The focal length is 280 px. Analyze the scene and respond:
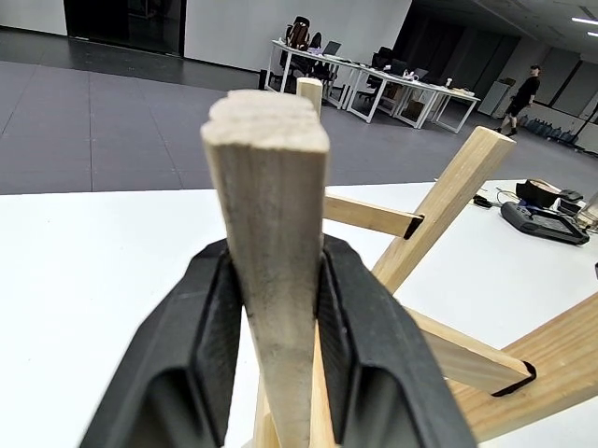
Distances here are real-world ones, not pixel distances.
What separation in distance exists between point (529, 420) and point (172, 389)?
18.8 cm

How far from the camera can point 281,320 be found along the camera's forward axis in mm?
82

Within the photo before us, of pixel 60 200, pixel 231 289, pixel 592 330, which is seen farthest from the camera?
pixel 60 200

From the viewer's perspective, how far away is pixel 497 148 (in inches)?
5.12

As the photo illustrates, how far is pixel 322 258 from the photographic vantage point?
0.248 feet

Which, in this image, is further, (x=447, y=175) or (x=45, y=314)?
(x=45, y=314)

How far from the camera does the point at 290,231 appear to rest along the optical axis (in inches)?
2.49

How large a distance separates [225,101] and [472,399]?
0.214 meters

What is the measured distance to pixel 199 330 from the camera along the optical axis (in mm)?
57

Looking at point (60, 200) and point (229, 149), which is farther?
point (60, 200)

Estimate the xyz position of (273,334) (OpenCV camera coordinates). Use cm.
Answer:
(-0.7, 3.1, 8.6)

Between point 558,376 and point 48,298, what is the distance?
1.253 ft

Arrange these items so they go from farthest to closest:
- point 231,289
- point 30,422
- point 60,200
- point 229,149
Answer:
point 60,200 → point 30,422 → point 231,289 → point 229,149

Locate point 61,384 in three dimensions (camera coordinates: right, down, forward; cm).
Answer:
(-17.9, 11.4, 21.4)

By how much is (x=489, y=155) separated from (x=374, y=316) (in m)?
0.116

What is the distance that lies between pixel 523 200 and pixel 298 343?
946mm

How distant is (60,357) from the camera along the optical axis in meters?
0.228

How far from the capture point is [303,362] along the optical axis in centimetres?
9.6

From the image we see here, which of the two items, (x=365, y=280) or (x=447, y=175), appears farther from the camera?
(x=447, y=175)

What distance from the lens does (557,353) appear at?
0.140 meters

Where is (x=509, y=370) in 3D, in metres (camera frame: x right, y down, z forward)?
(0.110, 0.070, 0.145)

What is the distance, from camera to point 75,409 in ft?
0.671

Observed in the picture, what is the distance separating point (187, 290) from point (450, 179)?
141 millimetres
